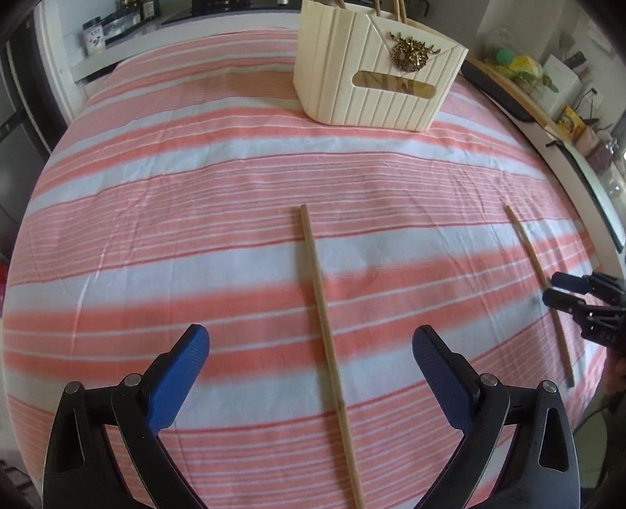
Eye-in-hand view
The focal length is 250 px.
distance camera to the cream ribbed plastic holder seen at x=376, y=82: 189 mm
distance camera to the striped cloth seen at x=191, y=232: 155 mm
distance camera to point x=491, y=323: 154 mm
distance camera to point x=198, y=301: 136 mm
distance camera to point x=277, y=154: 197 mm
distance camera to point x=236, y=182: 178 mm
